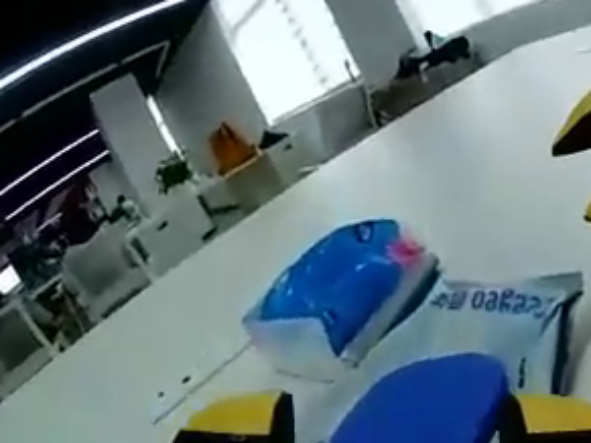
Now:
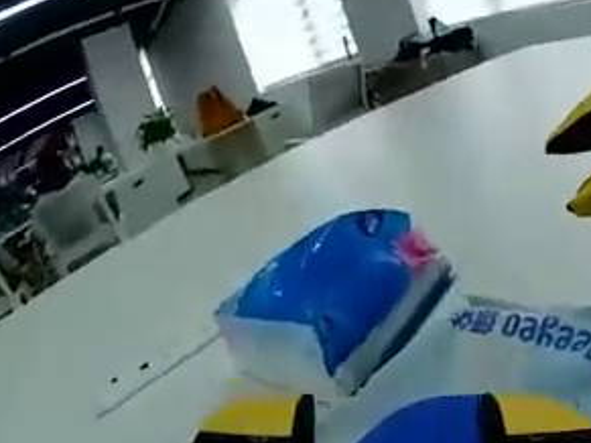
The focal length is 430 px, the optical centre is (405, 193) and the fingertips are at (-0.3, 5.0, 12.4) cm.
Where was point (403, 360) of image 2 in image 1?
[393, 337]
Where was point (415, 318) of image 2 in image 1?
[408, 303]
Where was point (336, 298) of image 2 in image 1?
[338, 294]
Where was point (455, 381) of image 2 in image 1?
[433, 347]
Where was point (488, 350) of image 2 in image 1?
[459, 321]
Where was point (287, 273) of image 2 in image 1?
[297, 279]
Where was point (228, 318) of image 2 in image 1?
[254, 323]
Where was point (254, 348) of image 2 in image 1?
[276, 344]
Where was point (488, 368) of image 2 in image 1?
[458, 335]
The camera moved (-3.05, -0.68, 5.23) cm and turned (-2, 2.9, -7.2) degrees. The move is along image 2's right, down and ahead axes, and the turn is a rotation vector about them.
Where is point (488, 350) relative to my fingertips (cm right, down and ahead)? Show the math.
In image 1: (459, 321)
Lens distortion: small
Without the rotation = (459, 321) rotated by (2, -2.9, 7.2) degrees = (421, 309)
Parallax in x = 421 - 488 = -67 px
Pixels from centre = 421 - 405 = 16 px
Depth = (focal length * move right - pixels from centre * move ahead) / parallax = (430 * (-3.05) - 16 * 5.23) / (-67) = (-1311.5 - 83.68) / (-67) = -1395.18 / (-67) = 20.8 cm
Right of the camera ≈ 4.3 cm
Down from the camera ≈ 8.0 cm
Offset = (right, down, depth) - fingertips = (4.3, 8.0, 20.8) - (-0.3, 5.0, 12.4) = (4.6, 3.0, 8.4) cm
Between the fingers? no
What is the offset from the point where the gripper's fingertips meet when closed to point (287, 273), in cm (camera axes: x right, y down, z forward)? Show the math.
In image 1: (297, 279)
Lens distortion: small
Without the rotation = (297, 279) rotated by (2, -2.9, 7.2) degrees = (265, 249)
Parallax in y = 249 - 273 = -24 px
Pixels from centre = 249 - 193 = 56 px
Depth = (focal length * move down - pixels from centre * move ahead) / parallax = (430 * (-0.68) - 56 * 5.23) / (-24) = (-292.4 - 292.88) / (-24) = -585.28 / (-24) = 24.4 cm
Right of the camera ≈ -7.0 cm
Down from the camera ≈ 4.7 cm
Offset = (right, down, depth) - fingertips = (-7.0, 4.7, 24.4) - (-0.3, 5.0, 12.4) = (-6.7, -0.3, 12.0) cm
Between the fingers? no
